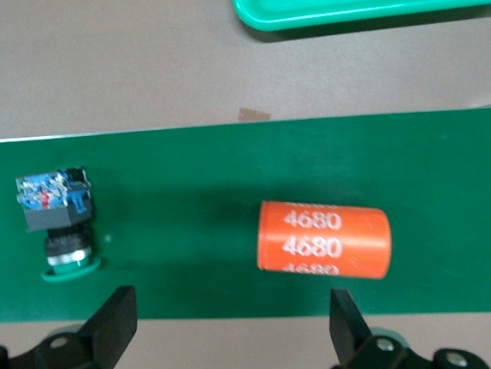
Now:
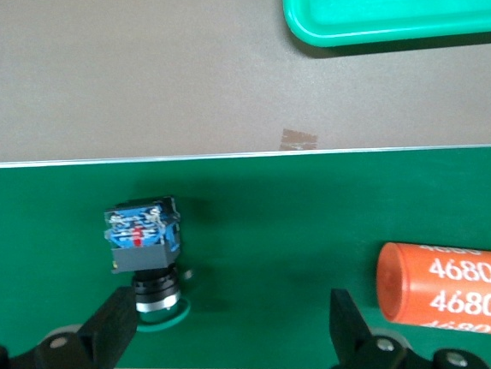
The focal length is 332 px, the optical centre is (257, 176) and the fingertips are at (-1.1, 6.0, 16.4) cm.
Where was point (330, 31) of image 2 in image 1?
[275, 16]
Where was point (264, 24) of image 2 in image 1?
[219, 13]
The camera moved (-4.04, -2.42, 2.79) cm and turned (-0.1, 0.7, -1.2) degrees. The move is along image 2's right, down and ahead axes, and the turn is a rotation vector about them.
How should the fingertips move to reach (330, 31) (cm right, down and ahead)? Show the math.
Match in image 1: (275, 16)
Lens distortion: small
Corrected for the turn = (275, 16) rotated by (0.1, -0.7, 1.2) degrees = (274, 16)
Parallax in x = 274 - 330 = -56 px
Pixels from centre = 274 - 257 = 17 px
Depth = (focal length · move right - pixels from centre · move ahead) / parallax = (332 · (-4.04) - 17 · 2.79) / (-56) = (-1341.28 - 47.43) / (-56) = -1388.71 / (-56) = 24.8 cm
Right of the camera ≈ 5.5 cm
Down from the camera ≈ -11.0 cm
Offset = (right, down, depth) - fingertips = (5.5, -11.0, 24.8) - (-1.1, 6.0, 16.4) = (6.6, -17.0, 8.4) cm
Between the fingers? no
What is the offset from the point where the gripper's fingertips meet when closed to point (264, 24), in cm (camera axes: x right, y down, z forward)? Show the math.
Match in image 1: (219, 13)
Lens distortion: small
Corrected for the turn = (219, 13) rotated by (0.1, -0.7, 1.2) degrees = (218, 11)
Parallax in x = 218 - 264 = -46 px
Pixels from centre = 218 - 257 = -39 px
Depth = (focal length · move right - pixels from centre · move ahead) / parallax = (332 · (-4.04) - (-39) · 2.79) / (-46) = (-1341.28 - (-108.81)) / (-46) = -1232.47 / (-46) = 26.8 cm
Right of the camera = (x - centre x) · depth / focal length = (264 - 257) · 26.8 / 332 = 0.6 cm
Down from the camera = (y - centre y) · depth / focal length = (24 - 176) · 26.8 / 332 = -12.3 cm
Offset = (right, down, depth) - fingertips = (0.6, -12.3, 26.8) - (-1.1, 6.0, 16.4) = (1.7, -18.3, 10.4) cm
Between the fingers? no
